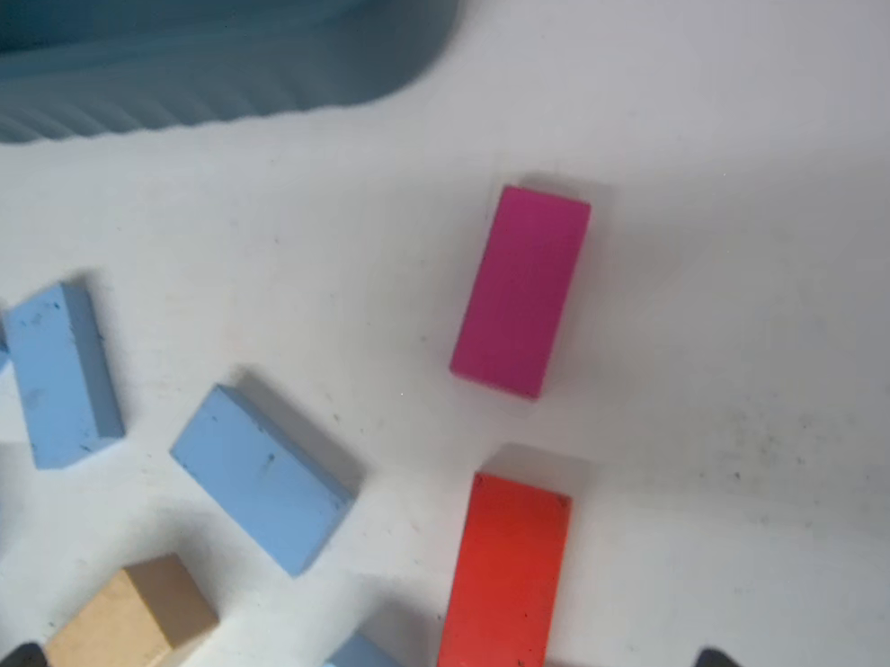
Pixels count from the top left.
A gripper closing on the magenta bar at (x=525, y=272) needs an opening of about 2.8 centimetres.
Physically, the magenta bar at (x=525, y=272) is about 5.9 centimetres in length.
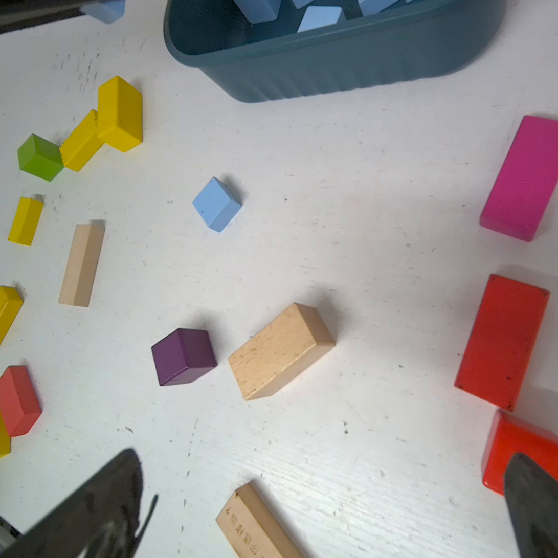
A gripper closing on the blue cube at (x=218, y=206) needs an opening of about 3.3 centimetres.
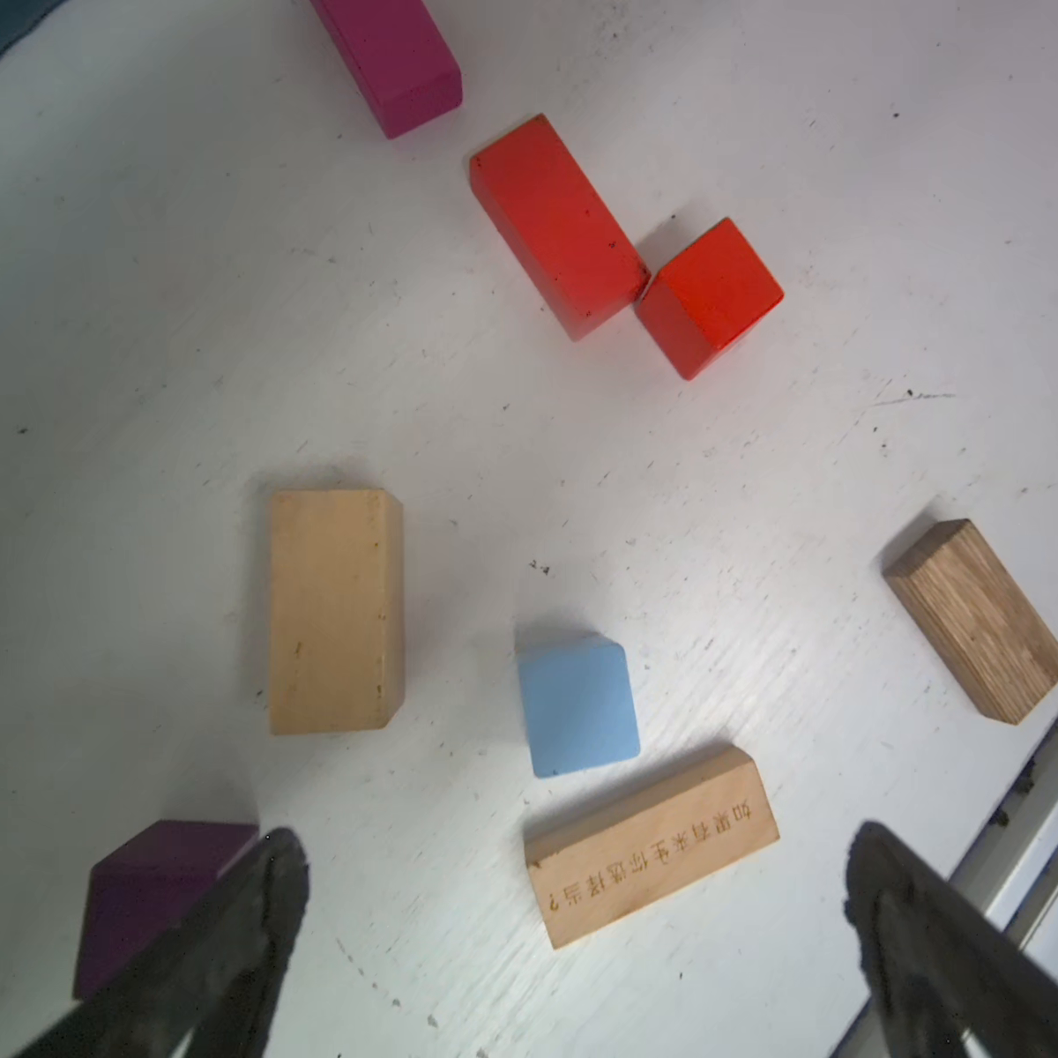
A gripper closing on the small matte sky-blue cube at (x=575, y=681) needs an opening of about 3.0 centimetres.
